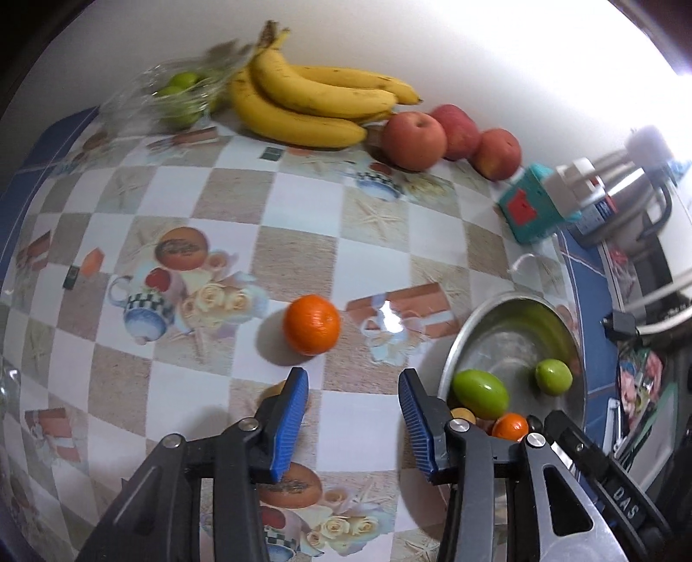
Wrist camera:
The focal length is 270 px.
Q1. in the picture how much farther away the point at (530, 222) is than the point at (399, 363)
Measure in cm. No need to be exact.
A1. 6 cm.

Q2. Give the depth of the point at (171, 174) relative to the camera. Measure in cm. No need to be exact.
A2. 20 cm.

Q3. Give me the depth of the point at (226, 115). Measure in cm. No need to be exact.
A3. 24 cm.

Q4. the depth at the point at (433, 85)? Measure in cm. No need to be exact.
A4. 27 cm.

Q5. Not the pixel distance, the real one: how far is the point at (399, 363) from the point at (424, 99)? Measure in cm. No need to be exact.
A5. 36 cm.

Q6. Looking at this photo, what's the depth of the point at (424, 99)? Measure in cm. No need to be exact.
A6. 29 cm.

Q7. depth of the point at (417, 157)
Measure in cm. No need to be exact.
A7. 24 cm.

